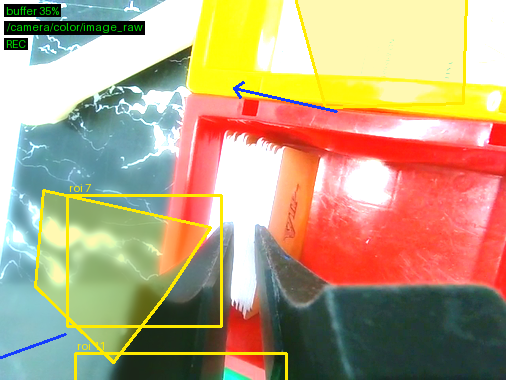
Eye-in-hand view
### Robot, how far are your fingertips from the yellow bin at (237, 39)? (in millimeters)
100 millimeters.

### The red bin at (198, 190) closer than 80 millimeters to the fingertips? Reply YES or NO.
YES.

